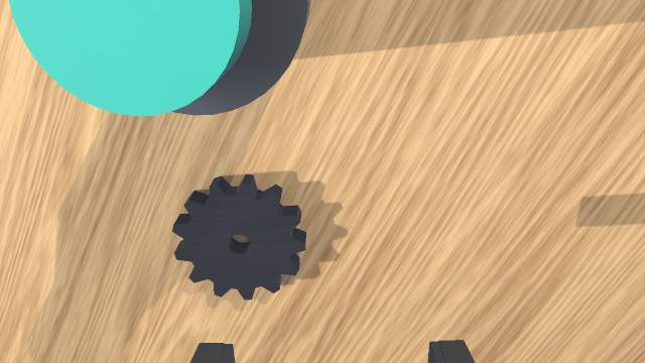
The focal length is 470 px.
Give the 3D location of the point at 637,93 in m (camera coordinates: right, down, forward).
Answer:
(0.120, -0.034, 0.180)

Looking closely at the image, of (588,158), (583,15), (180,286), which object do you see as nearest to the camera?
(583,15)

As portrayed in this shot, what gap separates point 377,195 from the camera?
194 mm

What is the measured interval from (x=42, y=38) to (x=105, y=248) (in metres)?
0.156

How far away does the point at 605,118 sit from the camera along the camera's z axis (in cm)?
18.3

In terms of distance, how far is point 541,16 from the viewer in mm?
169

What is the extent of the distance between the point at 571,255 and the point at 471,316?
0.168ft

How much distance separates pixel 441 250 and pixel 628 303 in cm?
9.2

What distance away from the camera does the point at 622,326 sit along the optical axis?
0.221 meters

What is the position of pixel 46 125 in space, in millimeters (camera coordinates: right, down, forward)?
(-106, -21, 181)

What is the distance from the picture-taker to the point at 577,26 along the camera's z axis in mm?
170

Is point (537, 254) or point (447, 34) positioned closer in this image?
point (447, 34)

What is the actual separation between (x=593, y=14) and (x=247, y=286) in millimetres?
167

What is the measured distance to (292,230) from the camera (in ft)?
0.643

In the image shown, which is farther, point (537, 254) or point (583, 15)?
point (537, 254)

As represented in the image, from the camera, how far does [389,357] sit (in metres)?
0.226

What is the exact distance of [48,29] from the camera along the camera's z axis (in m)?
0.063
